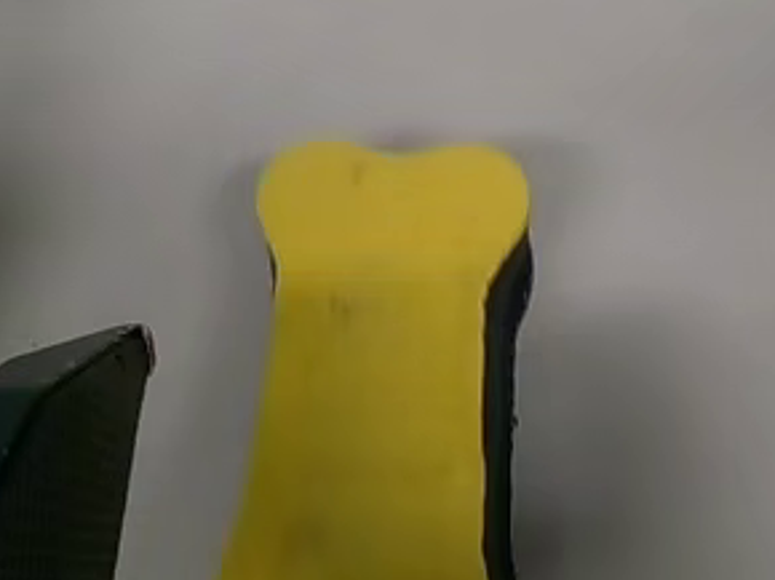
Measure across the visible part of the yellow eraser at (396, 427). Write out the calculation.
True size ≈ 3.1 cm
Edges: (255, 424), (511, 431)
Apparent size = √((511 − 255)² + (431 − 424)²) = 256 px
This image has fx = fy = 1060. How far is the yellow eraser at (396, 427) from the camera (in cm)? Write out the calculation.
Depth = focal length × true size / apparent size = 1060 × 3.1 / 256 = 12.8 cm
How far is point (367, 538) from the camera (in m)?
0.120
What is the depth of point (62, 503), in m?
0.080
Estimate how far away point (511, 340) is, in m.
0.139
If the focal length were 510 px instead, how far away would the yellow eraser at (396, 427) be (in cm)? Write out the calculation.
Depth = focal length × true size / apparent size = 510 × 3.1 / 256 = 6.2 cm
